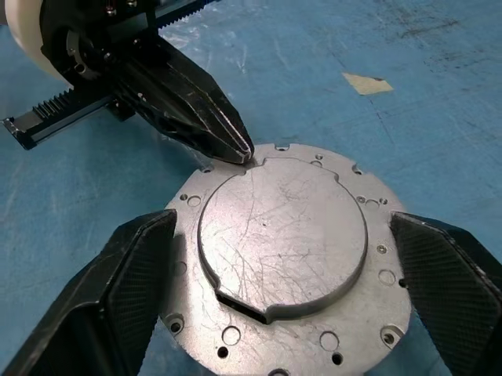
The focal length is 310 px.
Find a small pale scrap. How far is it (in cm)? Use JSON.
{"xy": [365, 85], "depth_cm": 20.8}
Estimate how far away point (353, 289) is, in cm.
8.6
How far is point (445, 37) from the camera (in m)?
0.24
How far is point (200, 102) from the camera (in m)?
0.12
